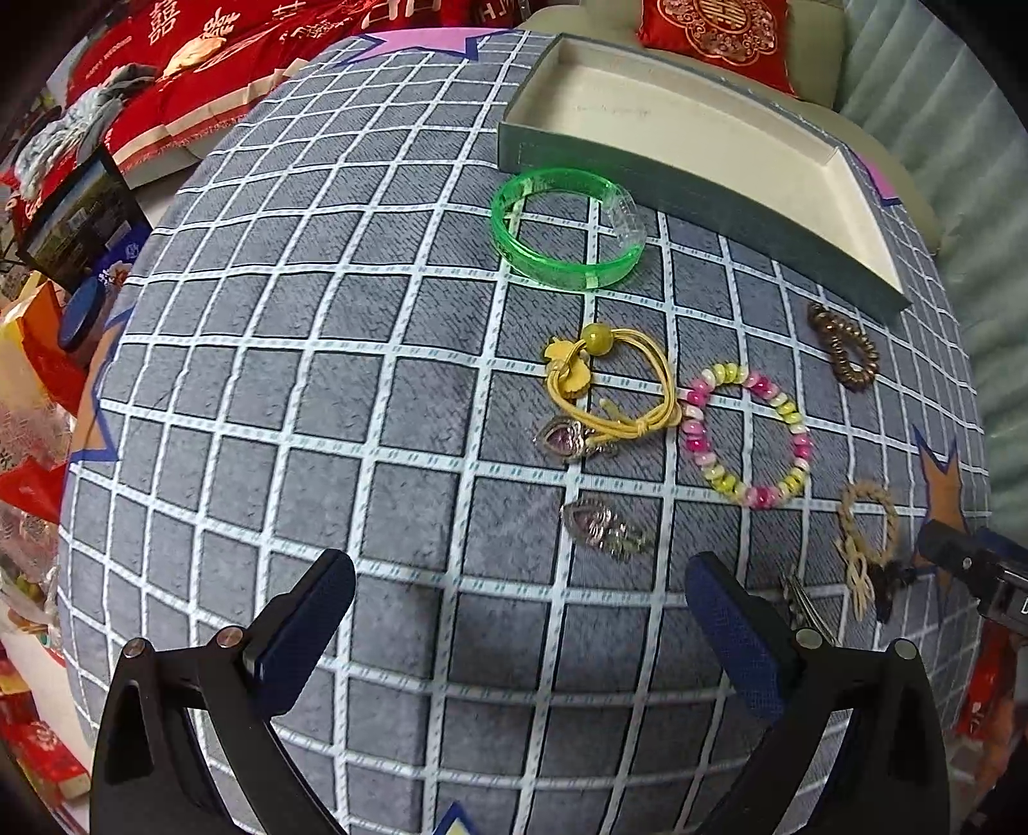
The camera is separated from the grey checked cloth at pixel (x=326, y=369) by 15 centimeters.
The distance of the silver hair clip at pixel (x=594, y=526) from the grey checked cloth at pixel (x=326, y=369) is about 12 centimeters.
